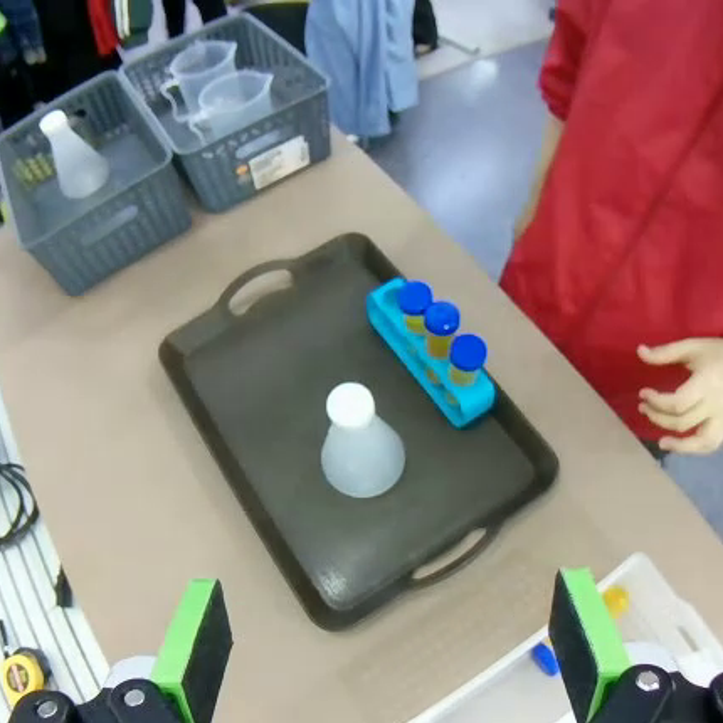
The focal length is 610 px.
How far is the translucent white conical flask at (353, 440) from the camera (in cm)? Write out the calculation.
Actual size ≈ 7.1 cm
Edge pixels: (325, 440), (401, 440)
Size in pixels = 401 - 325 = 76 px
Depth = focal length · actual size / size in pixels = 610 · 7.1 / 76 = 57.0 cm
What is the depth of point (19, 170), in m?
0.797
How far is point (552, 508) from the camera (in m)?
0.595
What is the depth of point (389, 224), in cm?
76.0
